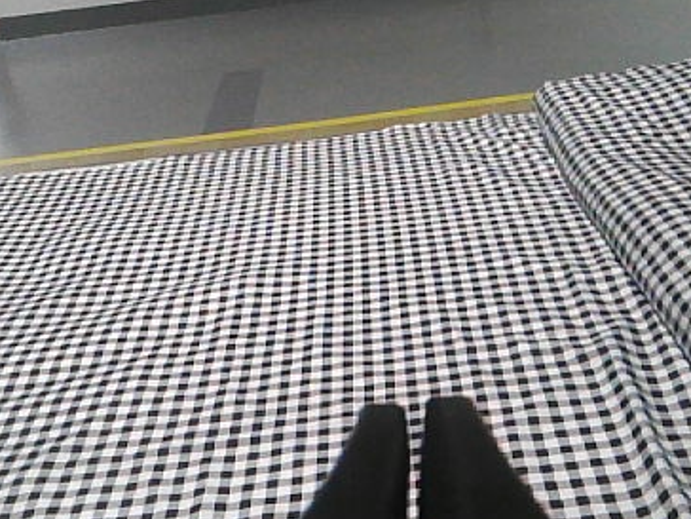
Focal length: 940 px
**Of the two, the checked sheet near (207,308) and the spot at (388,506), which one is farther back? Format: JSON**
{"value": "checked sheet near (207,308)"}

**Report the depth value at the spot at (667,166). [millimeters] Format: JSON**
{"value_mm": 1083}

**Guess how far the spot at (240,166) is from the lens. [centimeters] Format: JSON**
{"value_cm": 145.4}

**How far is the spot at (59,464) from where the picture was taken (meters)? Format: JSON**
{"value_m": 0.868}

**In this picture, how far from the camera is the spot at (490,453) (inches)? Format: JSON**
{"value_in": 4.0}

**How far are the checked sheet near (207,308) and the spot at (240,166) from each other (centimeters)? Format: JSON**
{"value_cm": 42.9}

